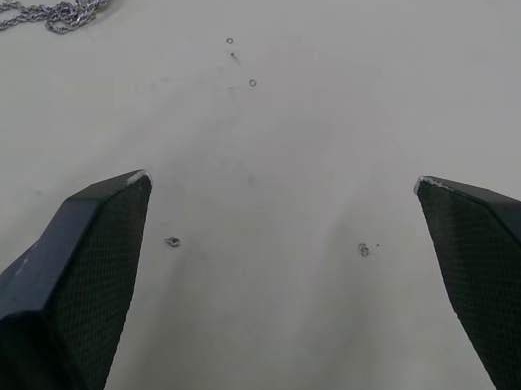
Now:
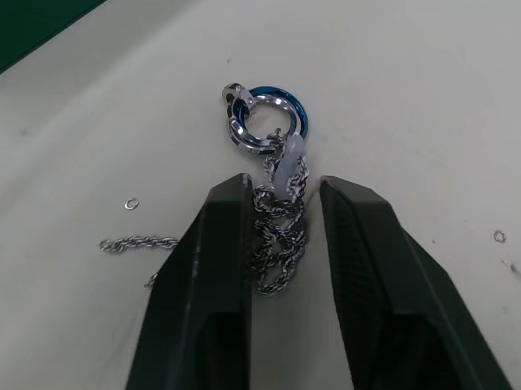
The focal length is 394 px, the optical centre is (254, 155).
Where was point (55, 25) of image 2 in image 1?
out of view
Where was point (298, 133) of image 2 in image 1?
out of view
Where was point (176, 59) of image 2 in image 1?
out of view
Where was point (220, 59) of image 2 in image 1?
out of view
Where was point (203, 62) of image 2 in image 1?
out of view
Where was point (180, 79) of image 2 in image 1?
out of view
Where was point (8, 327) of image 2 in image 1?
out of view
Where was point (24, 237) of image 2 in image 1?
out of view
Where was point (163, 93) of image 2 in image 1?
out of view
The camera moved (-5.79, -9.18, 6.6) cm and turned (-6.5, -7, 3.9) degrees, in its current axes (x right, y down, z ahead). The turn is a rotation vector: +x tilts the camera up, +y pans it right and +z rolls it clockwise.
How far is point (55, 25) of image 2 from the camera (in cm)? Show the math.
In image 1: out of view, so can't triangulate
Estimated depth ≈ 12.1 cm
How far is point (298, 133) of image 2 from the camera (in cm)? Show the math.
In image 1: out of view, so can't triangulate
Estimated depth ≈ 10.9 cm
